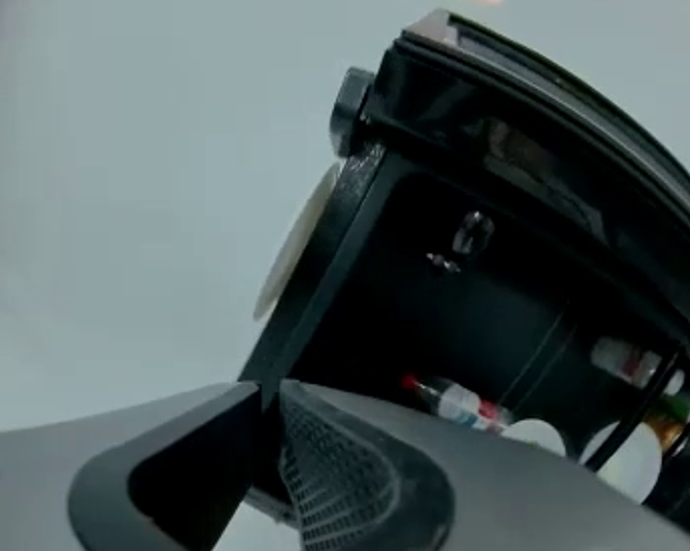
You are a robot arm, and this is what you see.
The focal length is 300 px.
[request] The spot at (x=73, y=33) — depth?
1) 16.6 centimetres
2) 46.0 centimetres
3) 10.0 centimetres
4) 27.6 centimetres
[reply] 2) 46.0 centimetres
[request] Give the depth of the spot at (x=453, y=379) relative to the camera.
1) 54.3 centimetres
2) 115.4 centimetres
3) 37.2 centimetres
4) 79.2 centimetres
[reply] 1) 54.3 centimetres
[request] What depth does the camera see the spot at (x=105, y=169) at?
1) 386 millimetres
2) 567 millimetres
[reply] 2) 567 millimetres
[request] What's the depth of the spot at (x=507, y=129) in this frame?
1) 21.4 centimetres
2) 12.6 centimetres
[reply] 2) 12.6 centimetres
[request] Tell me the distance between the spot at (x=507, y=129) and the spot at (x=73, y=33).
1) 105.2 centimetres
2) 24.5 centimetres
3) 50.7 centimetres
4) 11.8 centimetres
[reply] 1) 105.2 centimetres
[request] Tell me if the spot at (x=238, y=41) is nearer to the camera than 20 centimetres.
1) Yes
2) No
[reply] 2) No
